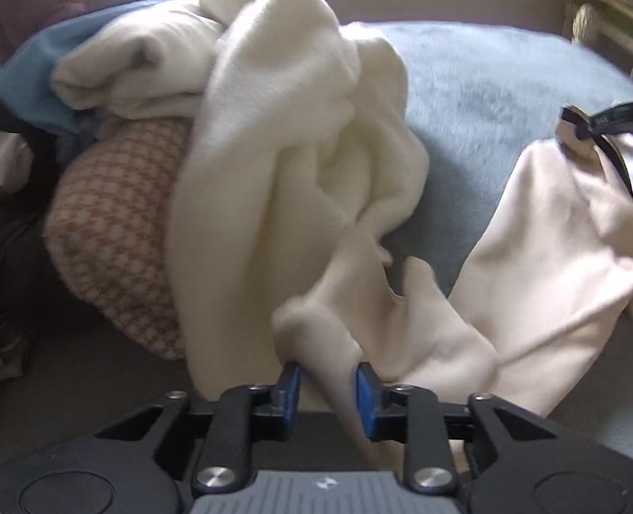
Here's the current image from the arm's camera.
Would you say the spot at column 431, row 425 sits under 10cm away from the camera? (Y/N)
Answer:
Y
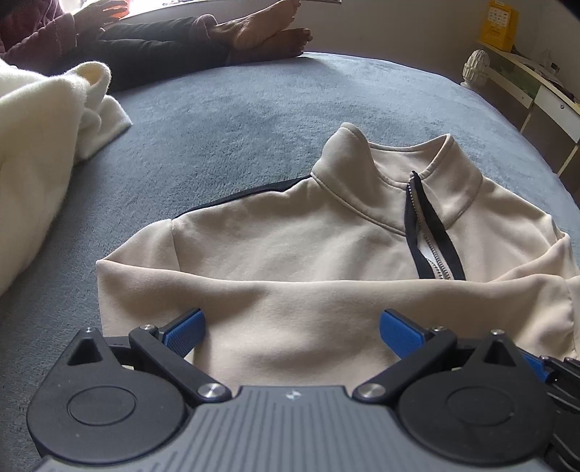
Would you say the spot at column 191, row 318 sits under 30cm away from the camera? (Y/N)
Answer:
Y
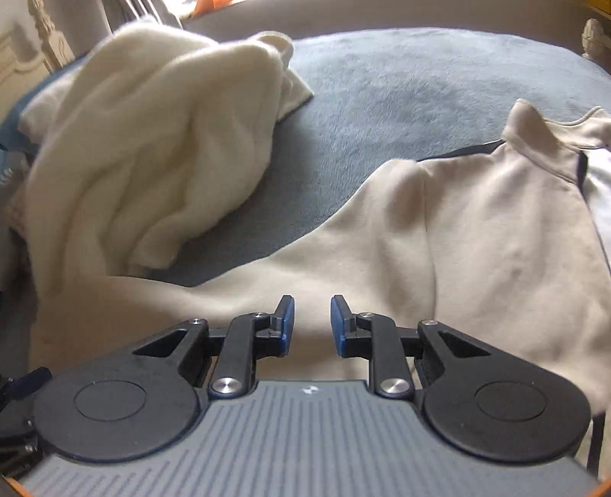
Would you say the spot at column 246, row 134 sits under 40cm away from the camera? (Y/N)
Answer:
Y
